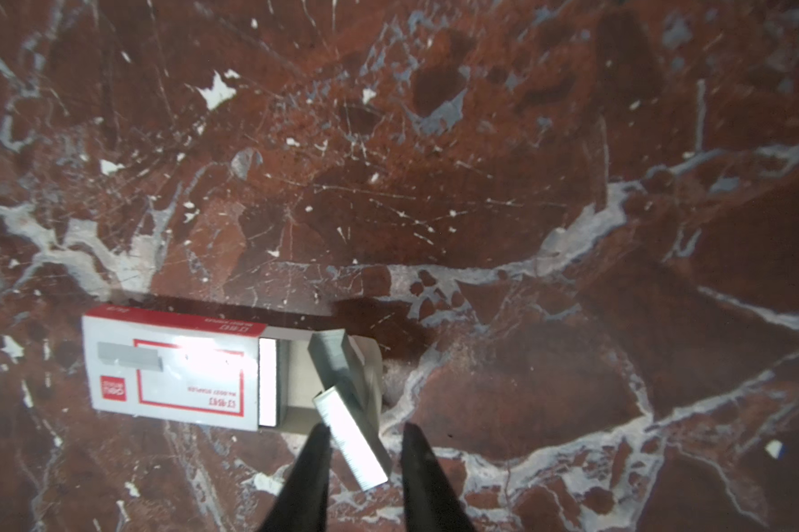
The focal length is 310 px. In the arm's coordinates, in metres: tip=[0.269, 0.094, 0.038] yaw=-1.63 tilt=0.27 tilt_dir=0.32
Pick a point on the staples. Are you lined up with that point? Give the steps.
Staples: at (352, 441)
Where the gripper would land: (360, 428)
Error right in the image ≈ -0.003 m
Error up in the image ≈ -0.005 m
Image right, in the arm's axes = (cos(yaw), sin(yaw)) = (cos(-1.63), sin(-1.63)) = (-0.059, -0.998)
Image up, in the arm's axes = (-sin(yaw), cos(yaw)) = (0.998, -0.059)
Move = error right × image right + error up × image up = -0.003 × (-0.059, -0.998) + (-0.005) × (0.998, -0.059) = (-0.005, 0.003) m
Goal = tip + move = (0.269, 0.094) + (-0.005, 0.003) = (0.264, 0.097) m
Length of the move = √((-0.005)² + 0.003²) = 0.006 m
Lined up (within 0.02 m)? 0.006 < 0.02, so yes
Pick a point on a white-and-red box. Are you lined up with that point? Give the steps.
White-and-red box: at (175, 366)
Where the gripper would land: (360, 428)
Error right in the image ≈ -0.073 m
Error up in the image ≈ 0.009 m
Image right, in the arm's axes = (cos(yaw), sin(yaw)) = (cos(-1.63), sin(-1.63)) = (-0.059, -0.998)
Image up, in the arm's axes = (-sin(yaw), cos(yaw)) = (0.998, -0.059)
Move = error right × image right + error up × image up = -0.073 × (-0.059, -0.998) + 0.009 × (0.998, -0.059) = (0.013, 0.072) m
Goal = tip + move = (0.269, 0.094) + (0.013, 0.072) = (0.282, 0.166) m
Length of the move = √(0.013² + 0.072²) = 0.073 m
Lined up (within 0.02 m)? 0.073 ≥ 0.02, so no
